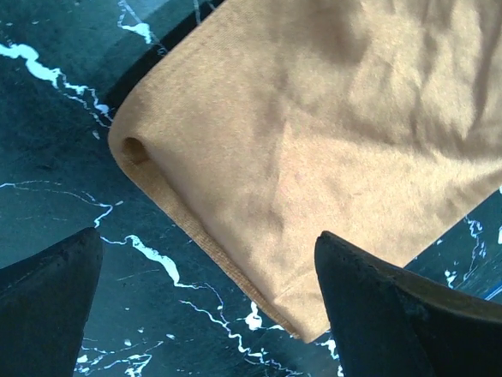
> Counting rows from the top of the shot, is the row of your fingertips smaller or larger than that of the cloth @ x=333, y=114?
larger
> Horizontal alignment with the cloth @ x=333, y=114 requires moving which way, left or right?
right
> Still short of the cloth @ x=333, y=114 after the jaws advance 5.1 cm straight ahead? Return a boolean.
true
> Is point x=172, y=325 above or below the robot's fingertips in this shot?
below
